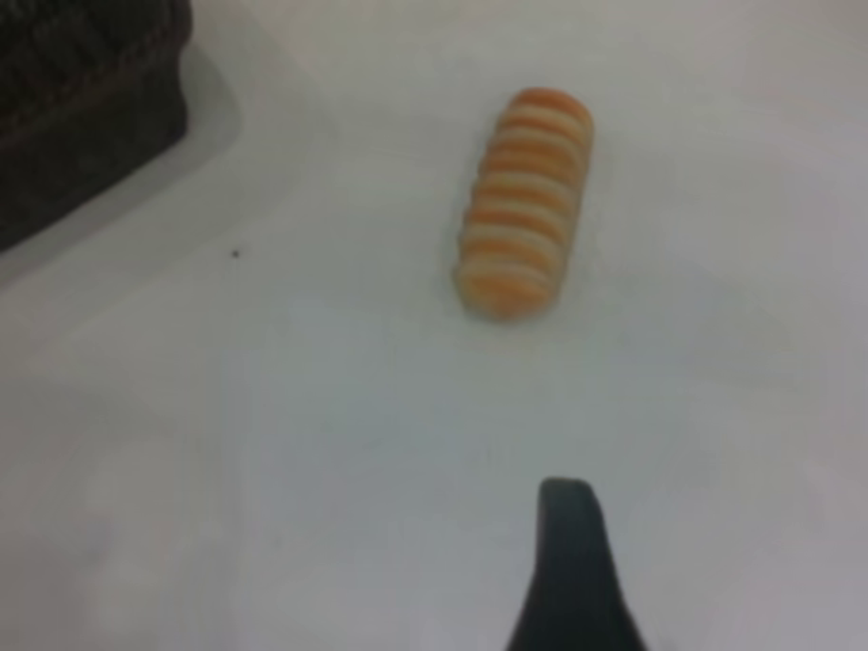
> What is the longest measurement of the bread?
It's 5.6 inches long.
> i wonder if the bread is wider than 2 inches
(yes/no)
yes
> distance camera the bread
The camera is 18.2 inches from the bread.
